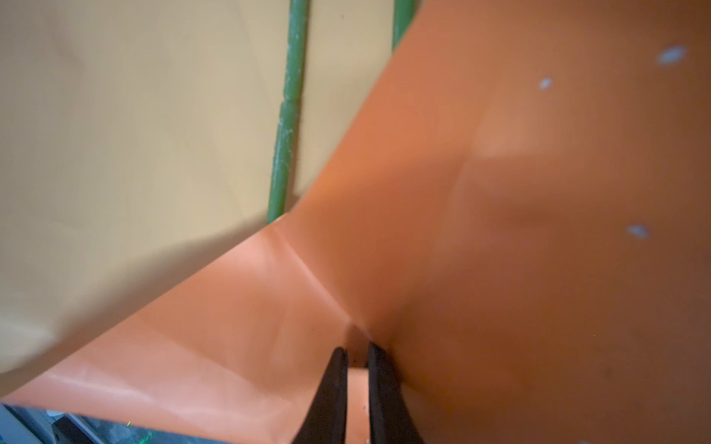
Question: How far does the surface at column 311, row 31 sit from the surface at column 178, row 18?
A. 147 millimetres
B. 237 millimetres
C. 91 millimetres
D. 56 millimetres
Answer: D

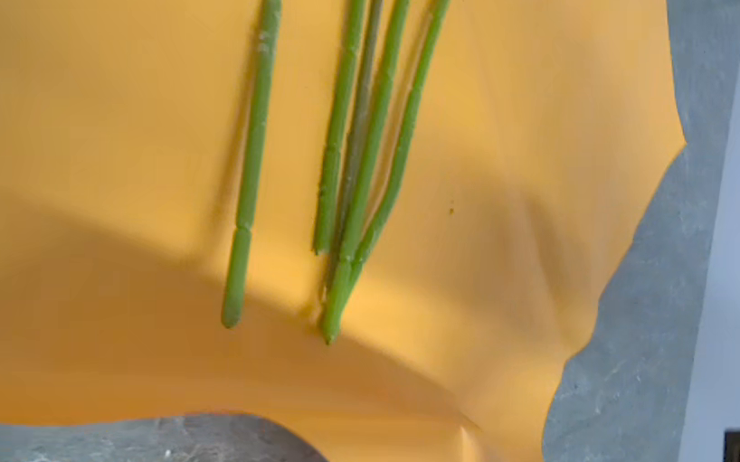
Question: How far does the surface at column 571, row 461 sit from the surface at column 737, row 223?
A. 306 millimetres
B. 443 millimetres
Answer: B

